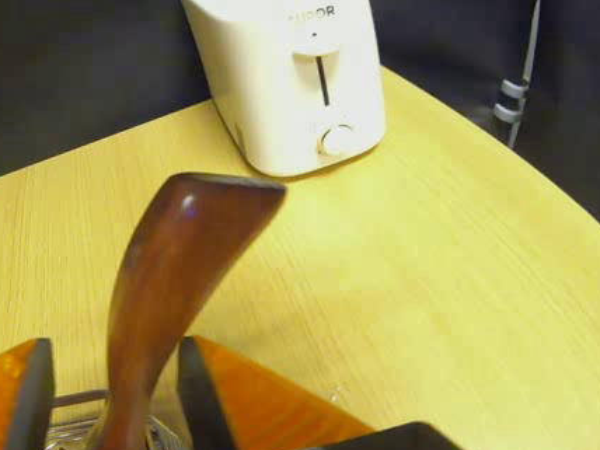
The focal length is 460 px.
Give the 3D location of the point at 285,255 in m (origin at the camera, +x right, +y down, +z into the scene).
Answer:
(-0.009, 0.024, 0.311)

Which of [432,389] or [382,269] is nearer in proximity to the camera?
[432,389]

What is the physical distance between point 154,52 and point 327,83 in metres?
0.210

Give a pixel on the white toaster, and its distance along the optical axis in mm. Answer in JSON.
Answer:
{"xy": [288, 62], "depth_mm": 281}

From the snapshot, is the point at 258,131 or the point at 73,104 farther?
the point at 73,104

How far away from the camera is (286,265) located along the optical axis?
30.5 centimetres

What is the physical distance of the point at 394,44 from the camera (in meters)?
0.506

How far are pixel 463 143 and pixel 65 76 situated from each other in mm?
379

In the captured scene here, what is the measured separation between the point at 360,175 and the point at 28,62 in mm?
322

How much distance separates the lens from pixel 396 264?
29.5 centimetres

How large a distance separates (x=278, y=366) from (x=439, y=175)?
200 mm

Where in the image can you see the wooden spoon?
(164,339)

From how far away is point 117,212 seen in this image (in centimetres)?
36.3

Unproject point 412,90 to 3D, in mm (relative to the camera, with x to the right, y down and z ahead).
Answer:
(124, -142, 433)

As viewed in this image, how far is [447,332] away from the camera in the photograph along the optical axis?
25.4 cm

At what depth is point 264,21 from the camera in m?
0.260

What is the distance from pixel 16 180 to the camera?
416mm

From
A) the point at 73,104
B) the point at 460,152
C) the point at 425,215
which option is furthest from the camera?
the point at 73,104

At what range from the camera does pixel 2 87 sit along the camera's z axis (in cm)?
33.7
